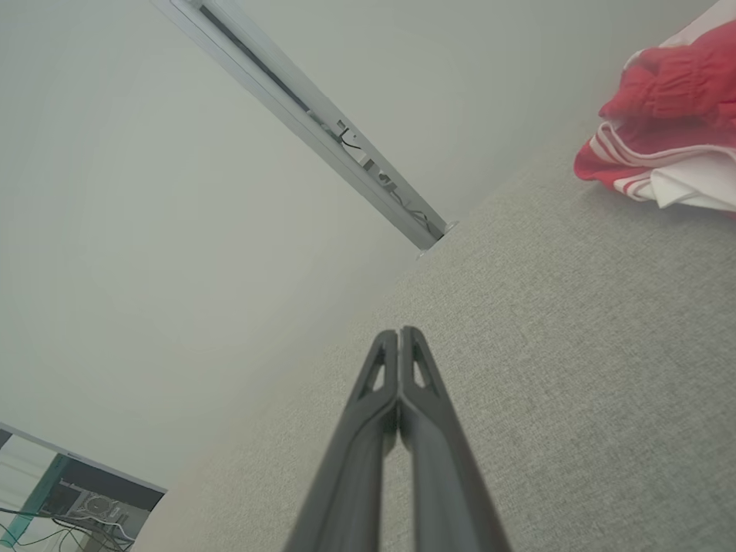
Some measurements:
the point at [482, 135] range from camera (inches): 24.7
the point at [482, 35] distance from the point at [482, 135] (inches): 5.4
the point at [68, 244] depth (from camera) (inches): 28.4
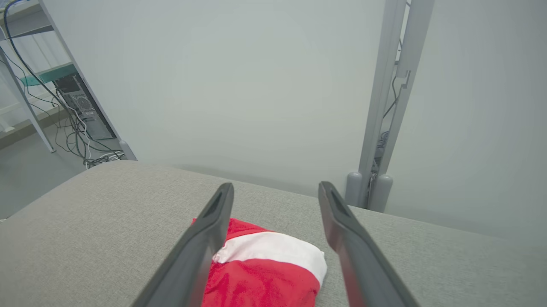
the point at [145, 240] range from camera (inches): 12.7
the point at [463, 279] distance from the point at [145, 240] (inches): 16.6
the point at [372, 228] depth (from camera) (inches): 11.7
